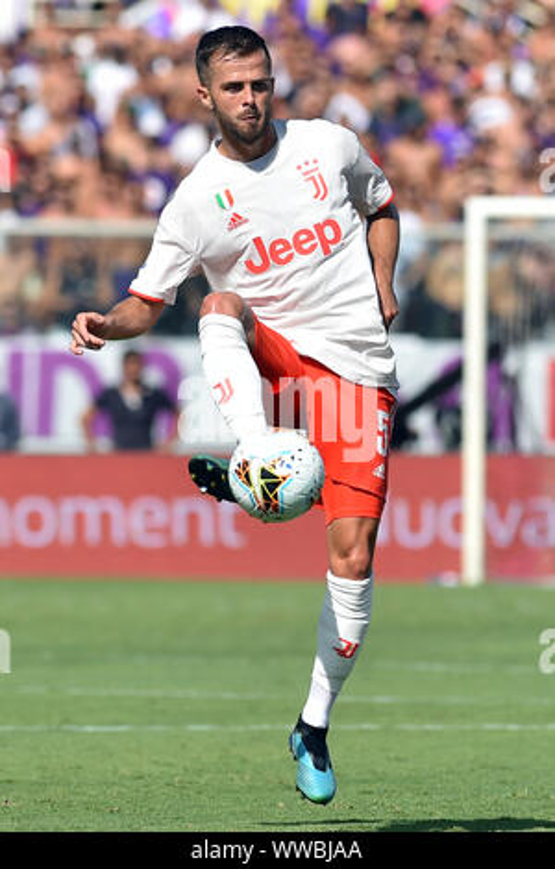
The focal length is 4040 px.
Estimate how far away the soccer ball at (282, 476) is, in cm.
1269.5
